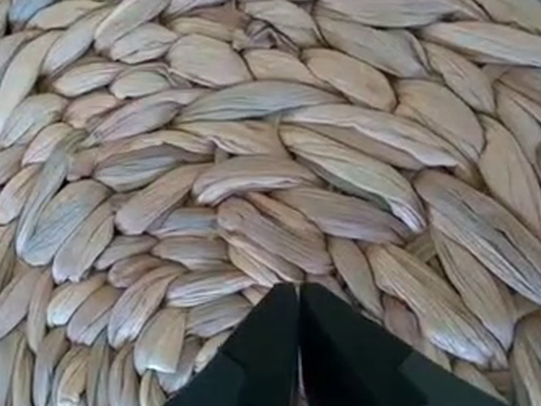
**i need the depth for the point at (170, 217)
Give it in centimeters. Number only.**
15.1

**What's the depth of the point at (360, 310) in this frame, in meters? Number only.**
0.134

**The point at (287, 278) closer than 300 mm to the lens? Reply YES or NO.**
YES.

